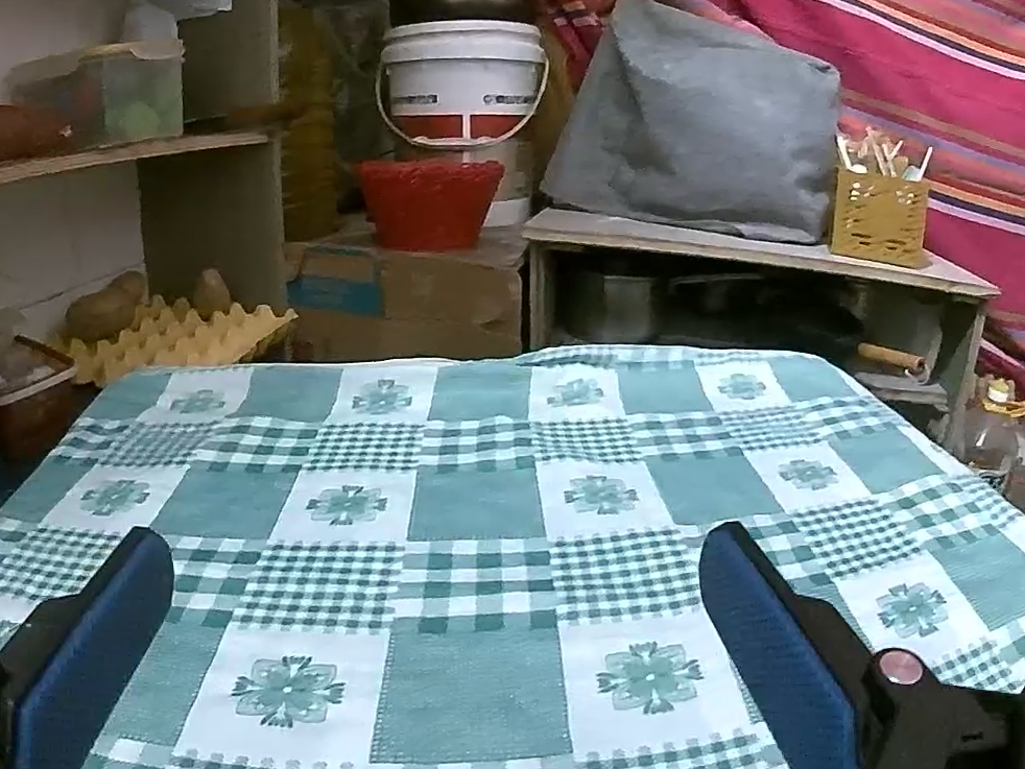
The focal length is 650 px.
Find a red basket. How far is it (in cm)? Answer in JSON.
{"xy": [423, 203], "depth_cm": 92.0}
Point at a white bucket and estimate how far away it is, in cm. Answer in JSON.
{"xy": [452, 86], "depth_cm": 103.9}
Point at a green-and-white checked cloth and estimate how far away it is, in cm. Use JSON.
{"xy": [434, 764], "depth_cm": 21.4}
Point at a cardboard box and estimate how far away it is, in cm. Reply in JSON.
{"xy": [365, 303], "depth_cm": 91.9}
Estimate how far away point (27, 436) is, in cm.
54.5
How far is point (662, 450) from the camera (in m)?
0.447
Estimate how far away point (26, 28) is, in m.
0.648
